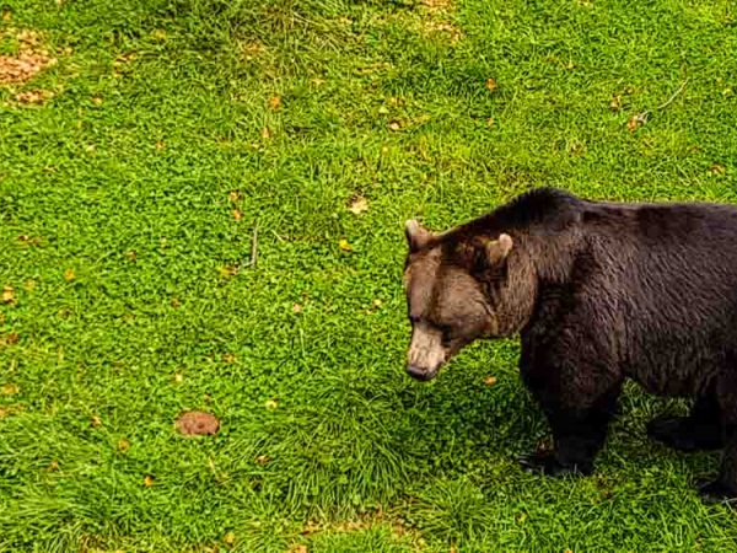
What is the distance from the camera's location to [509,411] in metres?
6.36

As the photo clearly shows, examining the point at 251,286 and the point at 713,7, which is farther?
the point at 713,7

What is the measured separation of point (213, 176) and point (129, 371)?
1794 millimetres

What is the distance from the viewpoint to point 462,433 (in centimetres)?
623

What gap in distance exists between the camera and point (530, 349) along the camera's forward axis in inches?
222

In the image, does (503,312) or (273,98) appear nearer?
(503,312)

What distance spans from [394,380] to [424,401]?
218mm

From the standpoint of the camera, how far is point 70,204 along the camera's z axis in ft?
24.2

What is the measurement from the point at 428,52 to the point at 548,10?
1260mm

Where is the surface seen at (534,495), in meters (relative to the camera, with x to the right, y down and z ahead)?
(0.89, 1.18, 5.92)

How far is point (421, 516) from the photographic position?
19.1 feet

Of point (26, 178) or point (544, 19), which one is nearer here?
point (26, 178)

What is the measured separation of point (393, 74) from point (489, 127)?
873 mm

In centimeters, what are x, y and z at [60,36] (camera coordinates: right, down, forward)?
(-233, -182, 841)

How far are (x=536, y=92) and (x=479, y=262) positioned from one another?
3.67m

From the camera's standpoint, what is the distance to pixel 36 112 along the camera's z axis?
7.94 metres

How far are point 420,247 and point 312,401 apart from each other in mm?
1349

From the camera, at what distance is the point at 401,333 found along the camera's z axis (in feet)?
22.2

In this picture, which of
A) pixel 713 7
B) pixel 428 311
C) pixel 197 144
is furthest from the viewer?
pixel 713 7

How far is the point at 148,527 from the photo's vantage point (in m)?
5.67

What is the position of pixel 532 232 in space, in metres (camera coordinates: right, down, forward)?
(0.81, -0.22, 5.47)

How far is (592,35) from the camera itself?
908 cm

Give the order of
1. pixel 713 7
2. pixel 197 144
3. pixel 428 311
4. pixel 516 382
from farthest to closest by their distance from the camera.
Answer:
1. pixel 713 7
2. pixel 197 144
3. pixel 516 382
4. pixel 428 311
